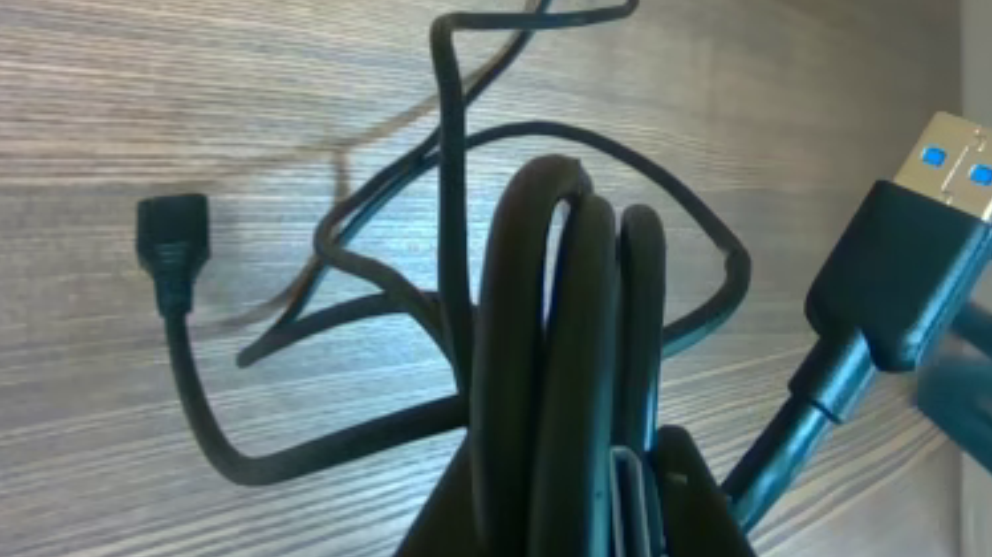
Roughly how long would you say the plug at <173, 253> is?
Options: 3 centimetres | 7 centimetres | 4 centimetres
-> 4 centimetres
how far away is the plug at <173, 253> from the camera in this shot
Options: 31 centimetres | 52 centimetres
-> 31 centimetres
